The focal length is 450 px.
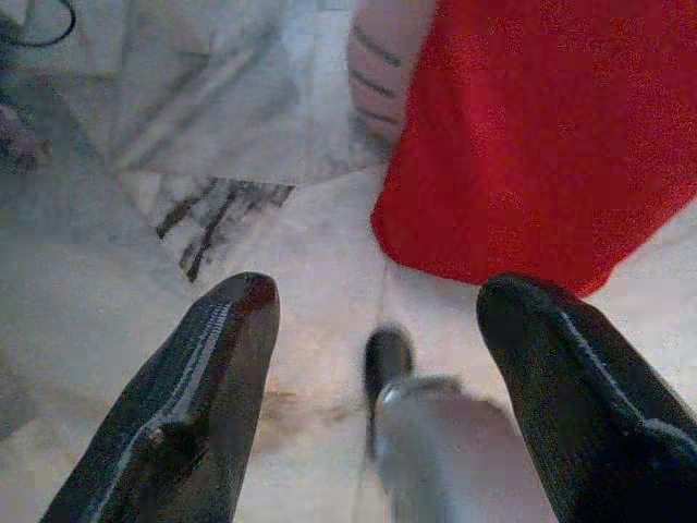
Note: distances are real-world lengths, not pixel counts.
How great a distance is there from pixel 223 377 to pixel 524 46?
1.231 ft

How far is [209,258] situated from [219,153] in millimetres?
160

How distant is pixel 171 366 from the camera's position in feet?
0.21

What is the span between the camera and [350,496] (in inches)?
24.61

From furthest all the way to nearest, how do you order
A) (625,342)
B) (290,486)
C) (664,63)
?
(290,486)
(664,63)
(625,342)

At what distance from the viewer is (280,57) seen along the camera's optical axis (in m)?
0.67

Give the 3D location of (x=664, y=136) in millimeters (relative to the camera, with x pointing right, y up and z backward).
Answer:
(276, 111, -382)

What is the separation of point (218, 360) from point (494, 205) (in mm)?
448

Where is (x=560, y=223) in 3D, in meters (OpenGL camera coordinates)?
(0.229, 0.042, -0.478)

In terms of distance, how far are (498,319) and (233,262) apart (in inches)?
23.09

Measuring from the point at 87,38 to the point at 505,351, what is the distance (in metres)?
0.81

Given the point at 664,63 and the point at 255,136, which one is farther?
the point at 255,136

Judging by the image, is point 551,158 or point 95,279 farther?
point 95,279

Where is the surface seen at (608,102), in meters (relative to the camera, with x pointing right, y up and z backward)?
(0.217, 0.135, -0.367)

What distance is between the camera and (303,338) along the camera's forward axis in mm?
638

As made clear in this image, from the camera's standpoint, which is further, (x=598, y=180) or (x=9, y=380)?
(x=9, y=380)

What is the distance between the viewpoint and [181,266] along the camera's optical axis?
0.65 metres

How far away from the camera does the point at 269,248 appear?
0.65m

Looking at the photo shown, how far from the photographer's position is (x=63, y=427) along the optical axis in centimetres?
63.5

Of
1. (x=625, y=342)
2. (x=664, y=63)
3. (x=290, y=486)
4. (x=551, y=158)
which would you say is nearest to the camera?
(x=625, y=342)

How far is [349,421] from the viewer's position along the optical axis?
2.070 feet

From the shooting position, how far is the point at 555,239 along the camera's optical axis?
0.50m

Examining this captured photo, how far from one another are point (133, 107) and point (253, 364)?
70.6 centimetres
